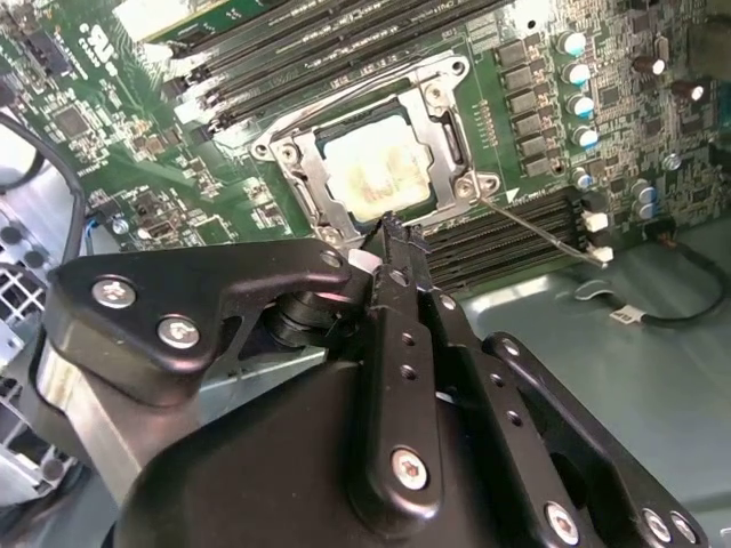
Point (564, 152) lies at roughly 0.208m from the camera.
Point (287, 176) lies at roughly 0.211m from the camera.
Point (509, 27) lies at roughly 0.180m from the camera.
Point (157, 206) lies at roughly 0.224m from the camera.
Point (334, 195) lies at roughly 0.214m from the camera.
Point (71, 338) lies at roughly 0.064m from the camera.
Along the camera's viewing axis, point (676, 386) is 0.173m out.
